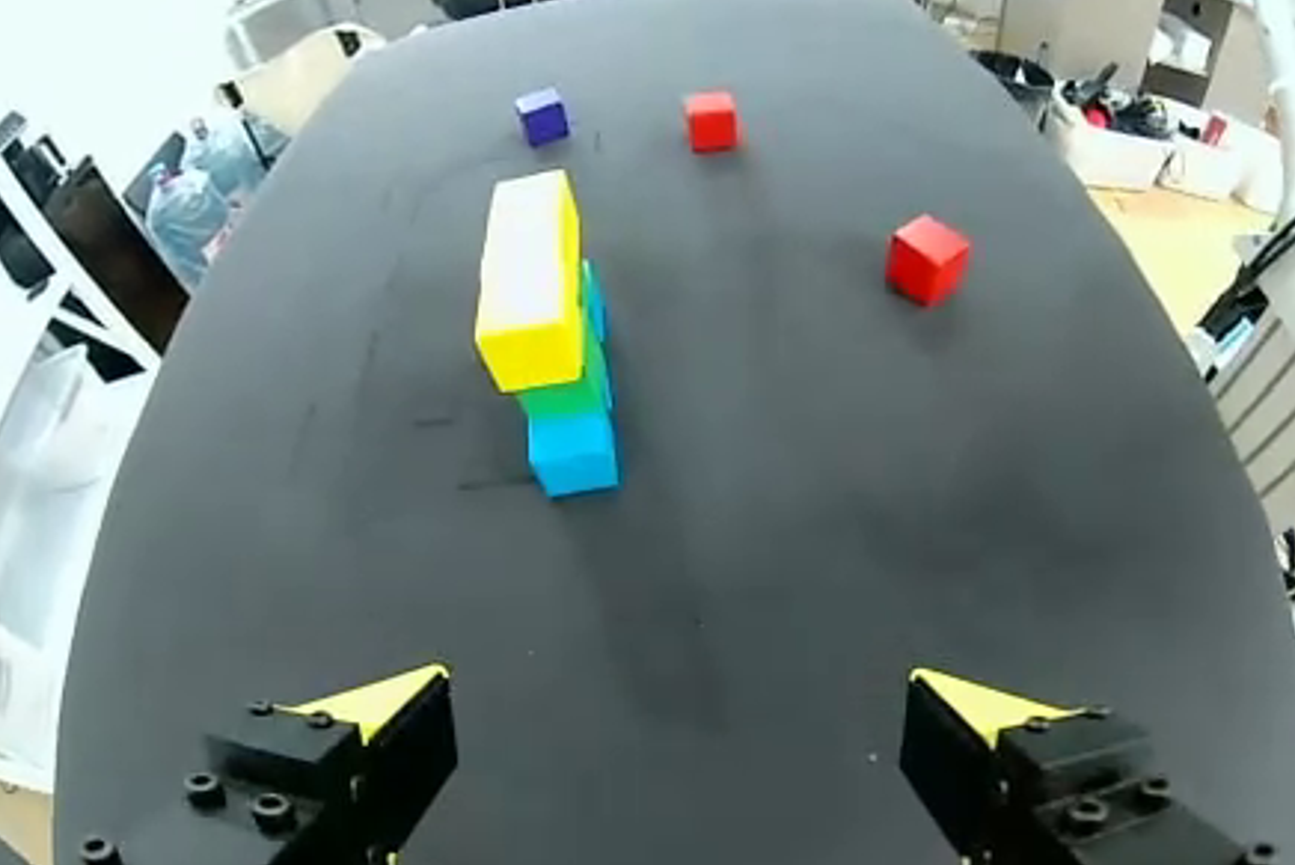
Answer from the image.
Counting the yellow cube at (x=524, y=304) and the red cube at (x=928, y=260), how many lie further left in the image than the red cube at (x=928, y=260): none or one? one
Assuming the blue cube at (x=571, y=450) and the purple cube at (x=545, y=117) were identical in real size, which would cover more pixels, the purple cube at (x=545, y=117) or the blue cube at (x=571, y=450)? the blue cube
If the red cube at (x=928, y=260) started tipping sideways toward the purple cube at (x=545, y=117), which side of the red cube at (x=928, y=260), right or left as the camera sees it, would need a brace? left
